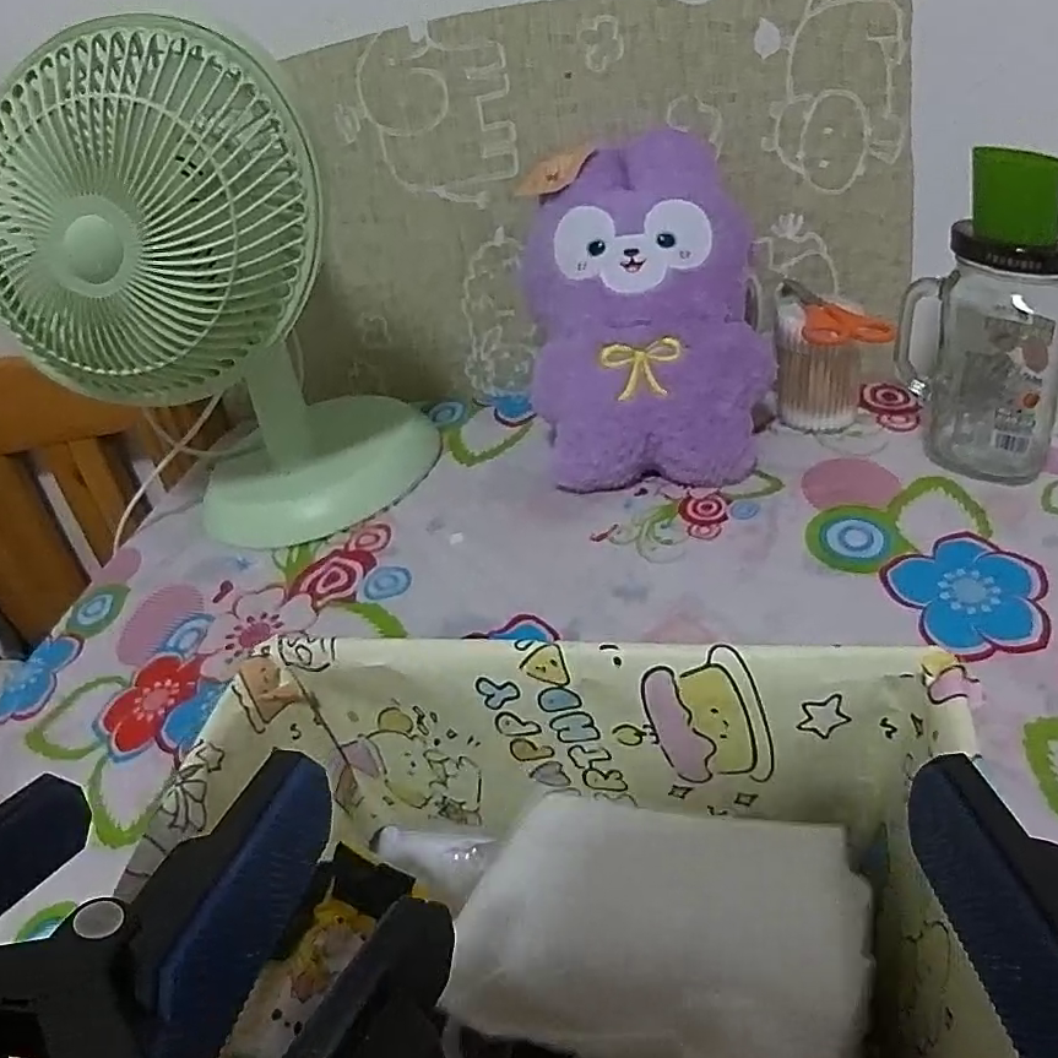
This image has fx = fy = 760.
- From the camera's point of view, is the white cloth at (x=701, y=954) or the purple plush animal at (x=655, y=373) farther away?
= purple plush animal
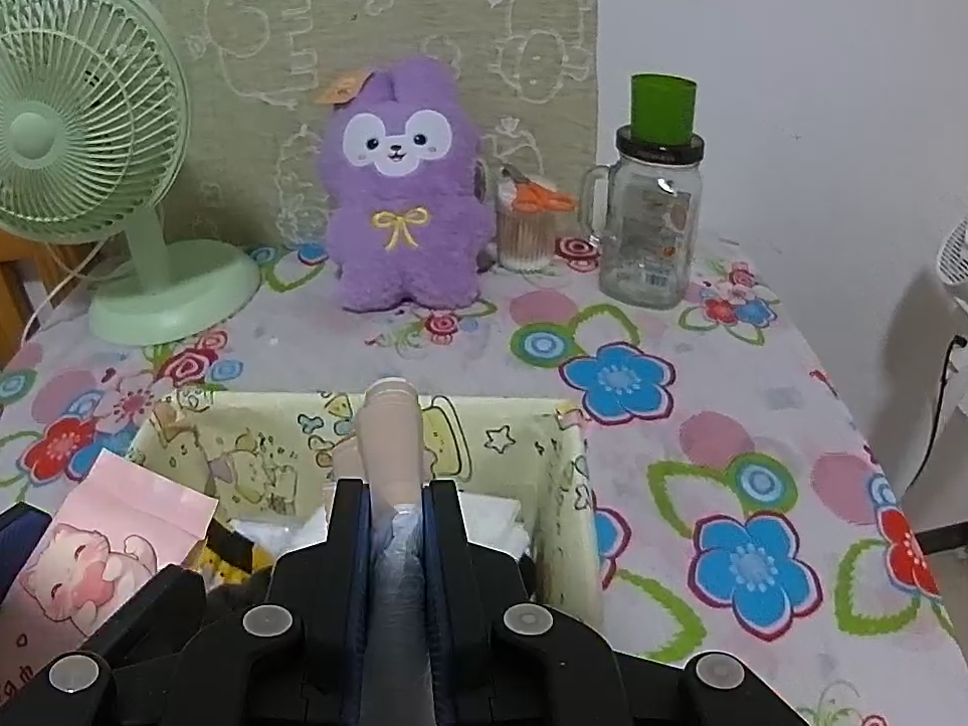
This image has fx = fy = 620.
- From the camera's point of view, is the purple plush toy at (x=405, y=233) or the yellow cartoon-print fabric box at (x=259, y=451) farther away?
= purple plush toy
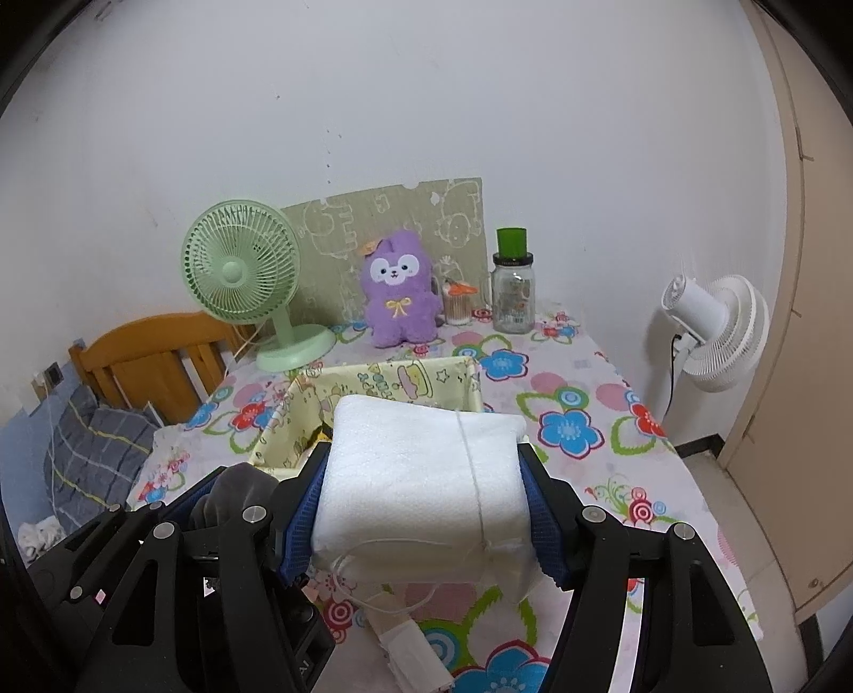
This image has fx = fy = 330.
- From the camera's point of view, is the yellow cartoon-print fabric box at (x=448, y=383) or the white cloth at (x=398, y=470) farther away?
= yellow cartoon-print fabric box
